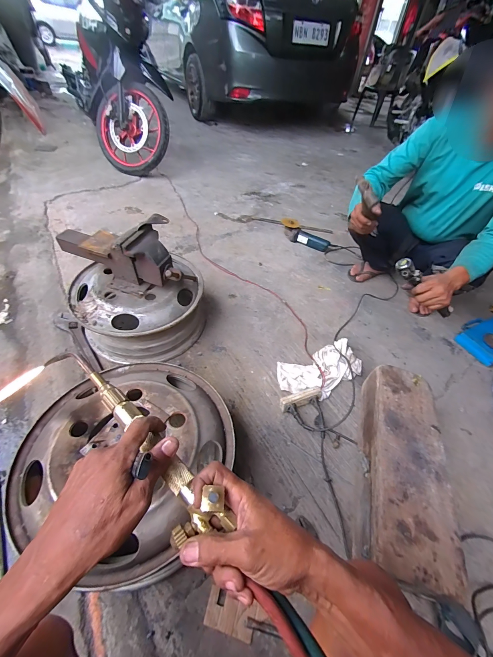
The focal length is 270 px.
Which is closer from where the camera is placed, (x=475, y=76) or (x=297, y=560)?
(x=297, y=560)

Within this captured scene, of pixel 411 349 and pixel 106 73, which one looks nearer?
pixel 411 349

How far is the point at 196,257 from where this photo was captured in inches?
54.51

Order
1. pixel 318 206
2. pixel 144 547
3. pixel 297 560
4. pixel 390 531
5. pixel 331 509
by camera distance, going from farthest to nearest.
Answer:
1. pixel 318 206
2. pixel 331 509
3. pixel 390 531
4. pixel 144 547
5. pixel 297 560

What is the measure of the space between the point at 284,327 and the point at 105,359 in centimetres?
67.3

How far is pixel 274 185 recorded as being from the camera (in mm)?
2191

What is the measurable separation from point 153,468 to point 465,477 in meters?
0.897

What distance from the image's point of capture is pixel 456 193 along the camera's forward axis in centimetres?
95.1

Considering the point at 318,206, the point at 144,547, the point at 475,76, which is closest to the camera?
the point at 144,547

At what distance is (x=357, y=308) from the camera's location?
117.9 centimetres

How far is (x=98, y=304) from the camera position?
83.2cm

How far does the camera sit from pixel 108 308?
2.720 feet

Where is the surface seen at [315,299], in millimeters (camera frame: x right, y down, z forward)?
(313, -130, 1214)

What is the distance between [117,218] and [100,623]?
5.829 feet

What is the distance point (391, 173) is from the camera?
0.990m

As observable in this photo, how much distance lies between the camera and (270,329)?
3.533 feet

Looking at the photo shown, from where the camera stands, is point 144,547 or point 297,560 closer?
point 297,560

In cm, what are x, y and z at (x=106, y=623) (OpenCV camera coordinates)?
(-27.2, 57.1, 51.9)

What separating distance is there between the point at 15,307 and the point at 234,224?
118.8cm

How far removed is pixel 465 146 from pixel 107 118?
7.627 feet

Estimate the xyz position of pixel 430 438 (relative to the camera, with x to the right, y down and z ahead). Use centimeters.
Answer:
(45.7, 27.4, 66.5)

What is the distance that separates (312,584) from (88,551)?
0.202m

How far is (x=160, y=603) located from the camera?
1.807 feet
